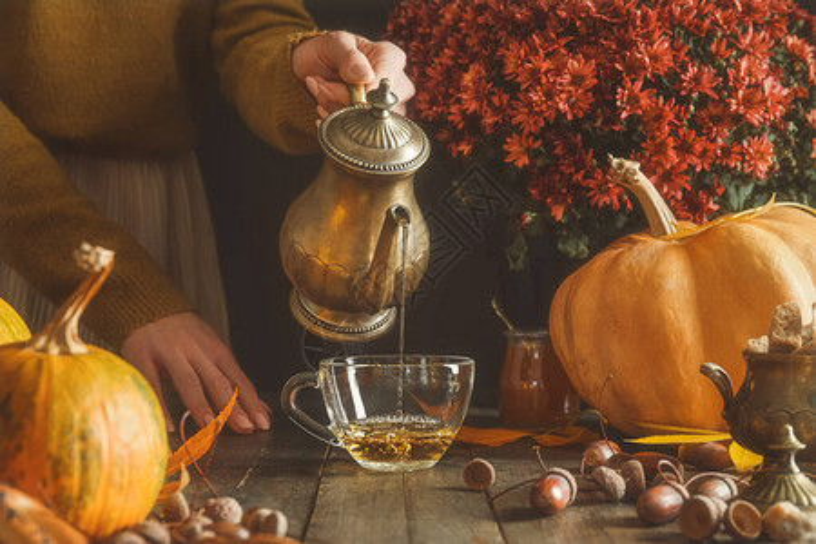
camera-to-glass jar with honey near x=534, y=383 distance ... 1052 millimetres
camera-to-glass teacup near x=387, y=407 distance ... 911 millimetres
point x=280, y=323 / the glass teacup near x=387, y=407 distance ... 470 millimetres
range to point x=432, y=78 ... 1108 millimetres
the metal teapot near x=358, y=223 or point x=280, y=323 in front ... the metal teapot near x=358, y=223
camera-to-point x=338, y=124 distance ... 949 millimetres
